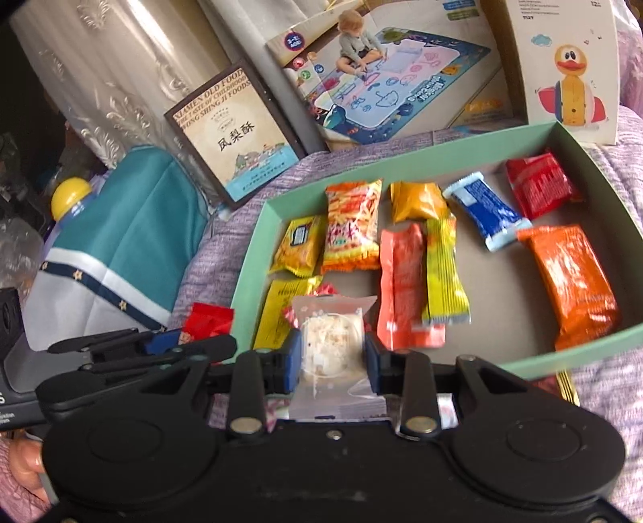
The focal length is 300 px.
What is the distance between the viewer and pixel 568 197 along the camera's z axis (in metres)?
0.217

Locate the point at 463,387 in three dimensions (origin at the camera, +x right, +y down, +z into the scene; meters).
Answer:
(0.037, 0.034, 0.074)

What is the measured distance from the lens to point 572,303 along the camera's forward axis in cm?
16.8

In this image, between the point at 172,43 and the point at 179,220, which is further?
the point at 179,220

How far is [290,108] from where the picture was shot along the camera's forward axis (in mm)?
446

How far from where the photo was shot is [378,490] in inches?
1.54

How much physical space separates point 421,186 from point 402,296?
122 millimetres

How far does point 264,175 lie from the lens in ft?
1.668

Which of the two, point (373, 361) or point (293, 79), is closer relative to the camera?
point (373, 361)

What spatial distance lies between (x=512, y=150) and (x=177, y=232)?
555mm

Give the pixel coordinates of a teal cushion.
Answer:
(132, 233)

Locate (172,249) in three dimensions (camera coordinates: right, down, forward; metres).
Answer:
(-0.296, -0.031, 0.494)

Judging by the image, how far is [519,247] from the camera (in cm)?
23.7

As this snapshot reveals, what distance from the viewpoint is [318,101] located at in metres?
0.411

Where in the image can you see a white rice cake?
(328, 346)

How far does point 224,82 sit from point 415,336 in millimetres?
467

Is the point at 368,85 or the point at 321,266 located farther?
the point at 368,85

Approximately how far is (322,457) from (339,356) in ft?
0.273

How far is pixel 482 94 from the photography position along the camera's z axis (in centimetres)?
33.7
